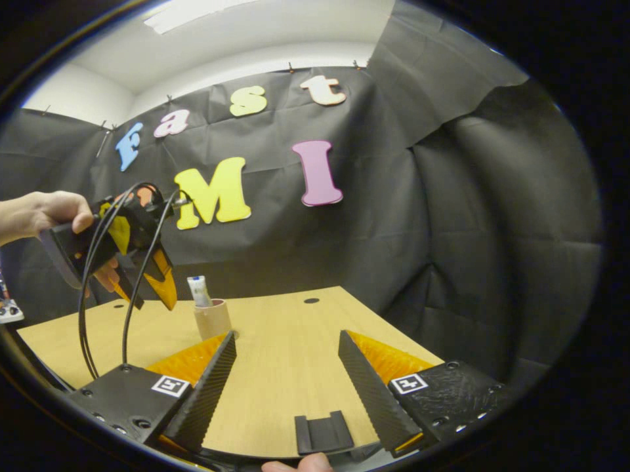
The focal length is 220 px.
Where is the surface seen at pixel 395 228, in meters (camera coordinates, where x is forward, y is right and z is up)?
(0.683, 0.277, 0.030)

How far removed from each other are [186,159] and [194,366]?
0.788m

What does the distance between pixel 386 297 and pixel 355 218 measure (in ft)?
1.114

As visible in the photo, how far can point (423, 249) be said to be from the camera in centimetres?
70.5

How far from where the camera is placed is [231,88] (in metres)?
0.618

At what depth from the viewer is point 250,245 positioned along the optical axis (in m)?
0.651

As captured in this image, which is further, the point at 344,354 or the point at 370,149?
the point at 370,149

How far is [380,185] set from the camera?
26.48 inches

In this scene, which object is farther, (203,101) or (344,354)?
(203,101)

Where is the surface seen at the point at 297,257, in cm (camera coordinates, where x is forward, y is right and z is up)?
(67.5, -5.5, -8.1)

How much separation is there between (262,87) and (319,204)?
2.031 ft

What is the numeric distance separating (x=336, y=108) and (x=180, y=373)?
886 millimetres

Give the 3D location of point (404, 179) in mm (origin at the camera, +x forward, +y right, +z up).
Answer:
(680, 326, 229)

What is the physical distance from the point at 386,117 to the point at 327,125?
245 millimetres

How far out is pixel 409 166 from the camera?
0.677 metres

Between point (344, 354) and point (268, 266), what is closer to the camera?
point (344, 354)

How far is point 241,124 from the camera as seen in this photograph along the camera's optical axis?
641 mm

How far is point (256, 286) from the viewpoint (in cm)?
65.9

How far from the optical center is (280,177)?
66.0 cm

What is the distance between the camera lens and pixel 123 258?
0.530 m

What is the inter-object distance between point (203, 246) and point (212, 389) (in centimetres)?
65.0
